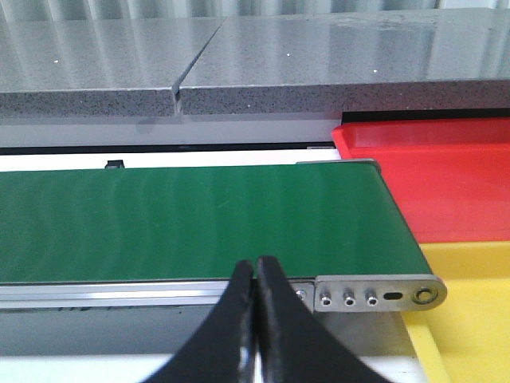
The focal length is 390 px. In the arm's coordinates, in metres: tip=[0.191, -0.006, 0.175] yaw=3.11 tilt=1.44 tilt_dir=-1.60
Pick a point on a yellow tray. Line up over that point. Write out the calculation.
Yellow tray: pixel (460, 338)
Where the gripper would land: below the picture
Gap right in the picture ≈ 0.143 m
Gap up in the picture ≈ 0.113 m
Picture right, in the arm's axes = (cos(yaw), sin(yaw)) = (cos(3.11), sin(3.11)) = (-1.000, 0.032)
Picture up, in the arm's axes = (-sin(yaw), cos(yaw)) = (-0.032, -1.000)
Move = gap right × picture right + gap up × picture up = 0.143 × (-1.000, 0.032) + 0.113 × (-0.032, -1.000) = (-0.147, -0.108) m
Goal = tip + move = (0.191, -0.006) + (-0.147, -0.108) = (0.044, -0.114) m
Length of the move = √((-0.147)² + (-0.108)²) = 0.182 m
Lined up already (within 0.02 m)? 0.182 ≥ 0.02, so no
